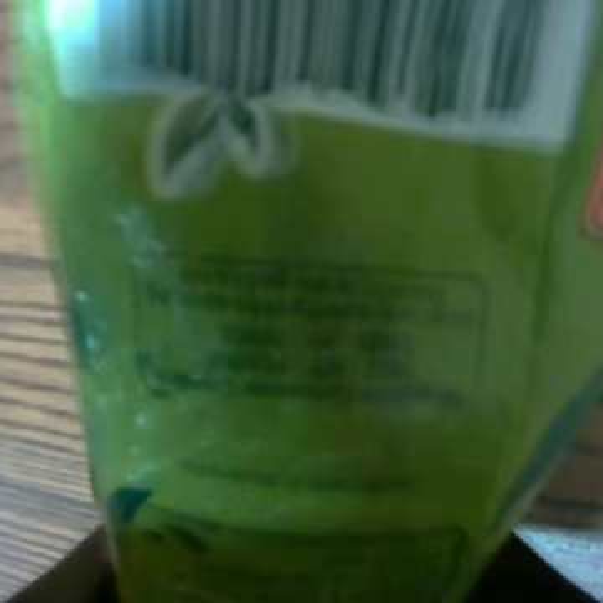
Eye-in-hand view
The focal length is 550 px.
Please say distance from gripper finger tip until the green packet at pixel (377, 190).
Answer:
roughly 5.9 cm
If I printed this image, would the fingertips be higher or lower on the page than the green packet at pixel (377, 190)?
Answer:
lower
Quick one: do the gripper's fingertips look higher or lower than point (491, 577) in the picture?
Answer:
higher
